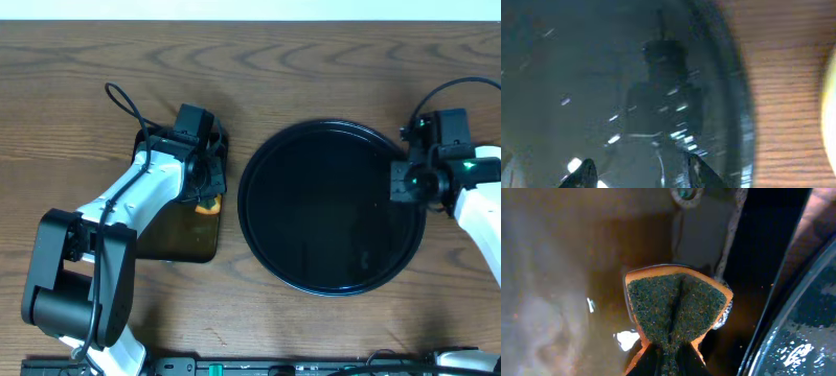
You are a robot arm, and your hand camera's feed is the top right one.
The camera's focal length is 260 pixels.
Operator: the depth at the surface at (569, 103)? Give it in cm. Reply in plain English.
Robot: It's about 18.4 centimetres away.
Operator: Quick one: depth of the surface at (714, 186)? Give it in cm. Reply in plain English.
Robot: It's about 7.2 centimetres away.
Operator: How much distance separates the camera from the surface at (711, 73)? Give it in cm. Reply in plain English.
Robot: Close to 18.2 centimetres.
